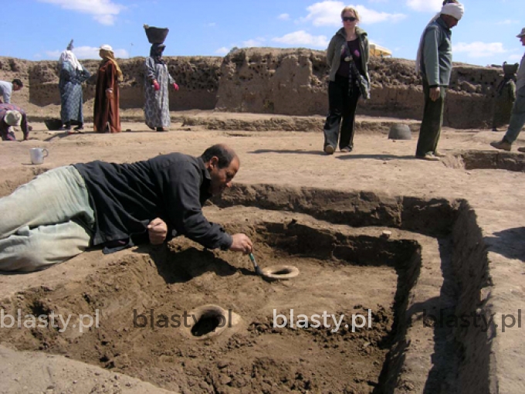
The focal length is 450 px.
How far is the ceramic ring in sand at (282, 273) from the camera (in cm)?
333.4
